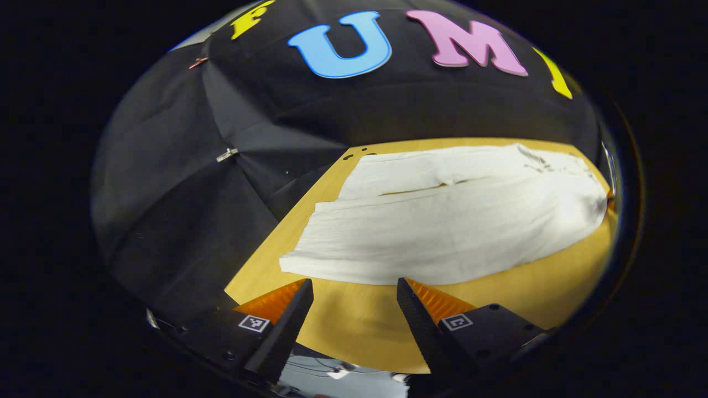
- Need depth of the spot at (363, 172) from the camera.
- 0.517m from the camera.
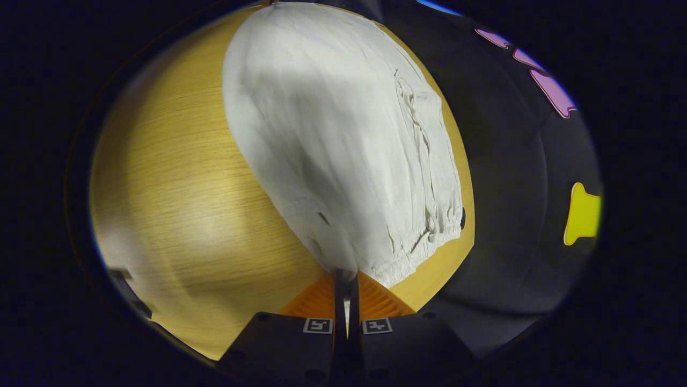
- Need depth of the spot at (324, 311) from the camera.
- 0.074m from the camera.
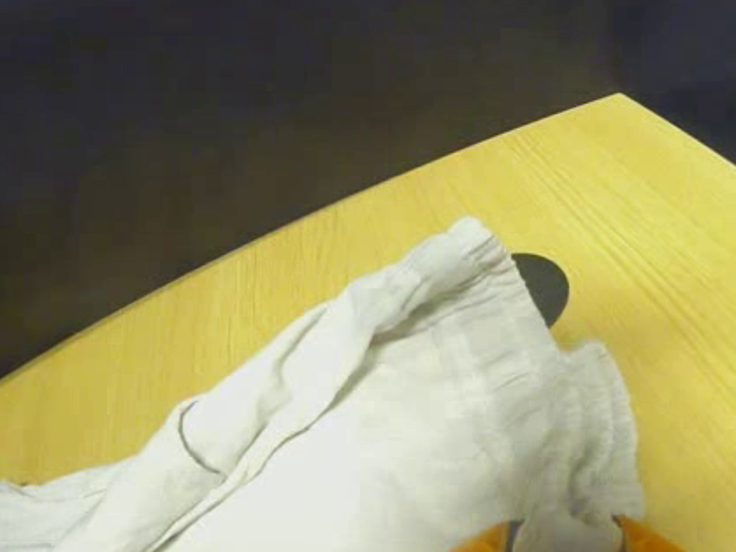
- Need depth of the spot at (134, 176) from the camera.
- 0.283m from the camera.
